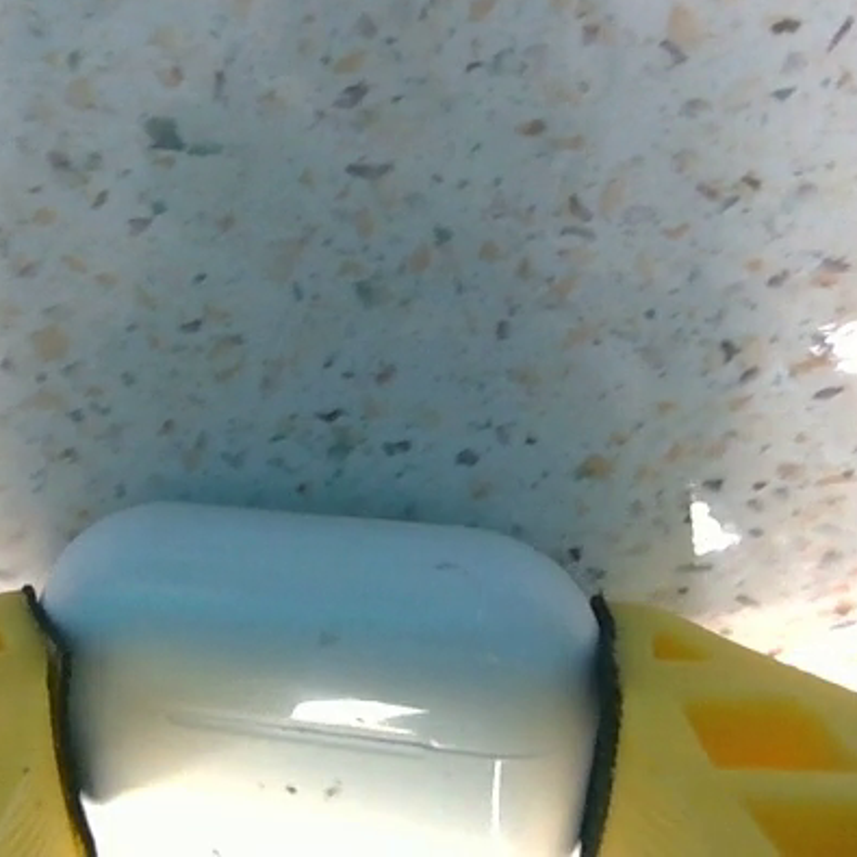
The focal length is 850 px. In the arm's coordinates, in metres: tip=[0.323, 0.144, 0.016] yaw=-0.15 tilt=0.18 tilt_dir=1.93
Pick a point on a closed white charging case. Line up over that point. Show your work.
Closed white charging case: at (322, 673)
Going straight down, the gripper lands at: (341, 660)
Error right in the image ≈ -0.001 m
Error up in the image ≈ 0.008 m
Image right, in the arm's axes = (cos(yaw), sin(yaw)) = (cos(-0.15), sin(-0.15)) = (0.989, -0.149)
Image up, in the arm's axes = (-sin(yaw), cos(yaw)) = (0.149, 0.989)
Move = error right × image right + error up × image up = -0.001 × (0.989, -0.149) + 0.008 × (0.149, 0.989) = (0.000, 0.008) m
Goal = tip + move = (0.323, 0.144) + (0.000, 0.008) = (0.323, 0.152) m
Distance to move = √(0.000² + 0.008²) = 0.008 m
Already lined up (within 0.02 m)? 0.008 < 0.02, so yes
